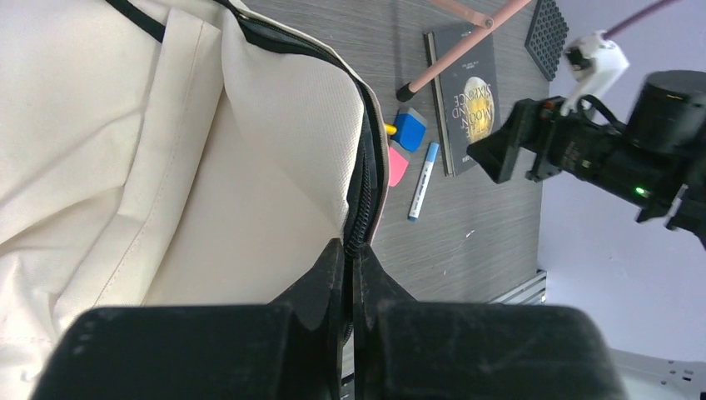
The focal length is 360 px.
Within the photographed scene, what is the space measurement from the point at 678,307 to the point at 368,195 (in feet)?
2.789

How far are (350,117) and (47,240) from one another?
0.239 m

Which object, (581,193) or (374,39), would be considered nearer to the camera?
(374,39)

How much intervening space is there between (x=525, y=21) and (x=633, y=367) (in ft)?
1.967

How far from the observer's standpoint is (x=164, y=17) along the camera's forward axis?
26.8cm

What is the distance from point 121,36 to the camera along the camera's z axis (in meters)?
0.257

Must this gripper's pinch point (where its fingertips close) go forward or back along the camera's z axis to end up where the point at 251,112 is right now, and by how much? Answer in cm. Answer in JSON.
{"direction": "forward", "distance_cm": 3.2}

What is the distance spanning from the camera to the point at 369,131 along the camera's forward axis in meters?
0.141

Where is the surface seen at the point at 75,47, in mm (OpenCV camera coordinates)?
(-188, -104, 241)

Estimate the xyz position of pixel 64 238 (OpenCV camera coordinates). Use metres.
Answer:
(-0.202, 0.026, 0.249)

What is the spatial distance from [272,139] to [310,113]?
28 millimetres

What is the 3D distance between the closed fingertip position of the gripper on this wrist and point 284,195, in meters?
0.049

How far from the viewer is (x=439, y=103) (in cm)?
54.1

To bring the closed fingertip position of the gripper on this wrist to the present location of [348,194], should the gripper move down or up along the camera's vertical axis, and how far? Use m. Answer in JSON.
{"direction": "up", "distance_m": 0.021}

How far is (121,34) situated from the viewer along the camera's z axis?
0.843 feet

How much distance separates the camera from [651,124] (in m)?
0.308

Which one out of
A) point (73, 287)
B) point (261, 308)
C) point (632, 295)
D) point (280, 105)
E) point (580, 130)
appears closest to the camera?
point (261, 308)

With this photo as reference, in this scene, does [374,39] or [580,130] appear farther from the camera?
[374,39]

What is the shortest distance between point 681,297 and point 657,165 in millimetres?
540

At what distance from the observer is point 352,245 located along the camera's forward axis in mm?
130

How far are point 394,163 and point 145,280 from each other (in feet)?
1.019

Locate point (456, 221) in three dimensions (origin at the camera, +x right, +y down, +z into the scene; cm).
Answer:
(17.6, 3.4, 61.2)

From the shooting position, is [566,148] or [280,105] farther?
[566,148]

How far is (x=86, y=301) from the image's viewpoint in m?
0.253

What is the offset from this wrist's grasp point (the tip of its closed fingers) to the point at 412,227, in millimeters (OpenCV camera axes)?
(92, 21, 392)

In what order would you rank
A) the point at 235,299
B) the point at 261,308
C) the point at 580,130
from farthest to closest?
the point at 580,130 → the point at 235,299 → the point at 261,308

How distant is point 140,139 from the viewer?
0.271m
